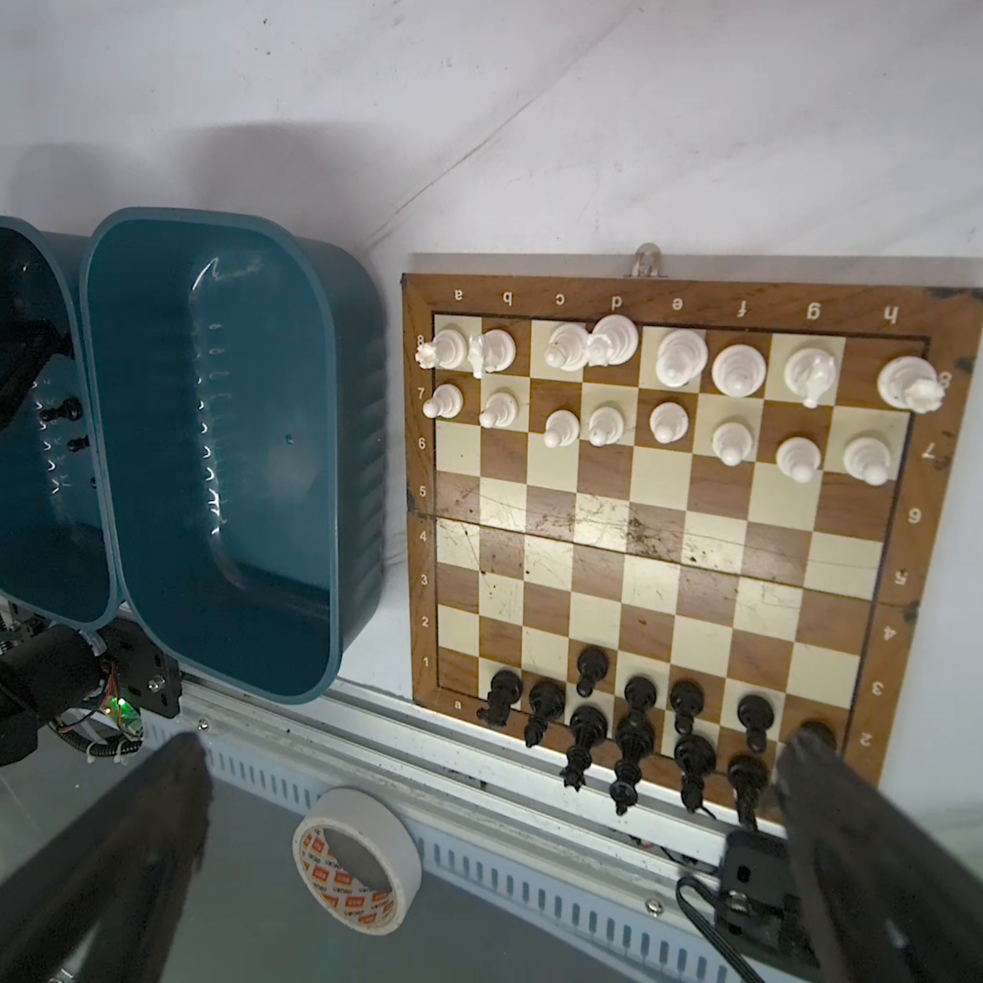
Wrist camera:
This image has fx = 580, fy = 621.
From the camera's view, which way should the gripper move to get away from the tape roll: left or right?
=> right
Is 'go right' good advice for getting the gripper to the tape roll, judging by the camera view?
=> no
